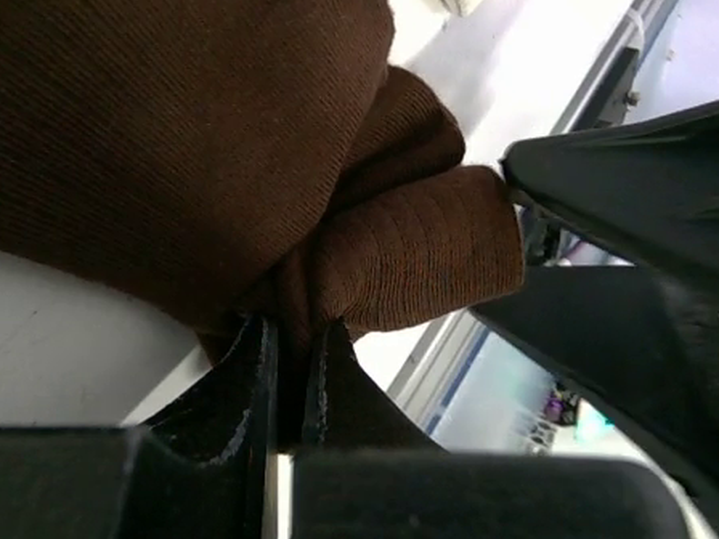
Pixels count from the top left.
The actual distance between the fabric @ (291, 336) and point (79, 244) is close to 4.4 cm.
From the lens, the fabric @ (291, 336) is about 12.5 cm away.
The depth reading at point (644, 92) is 60.6 cm.
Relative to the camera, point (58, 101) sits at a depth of 8.5 cm.
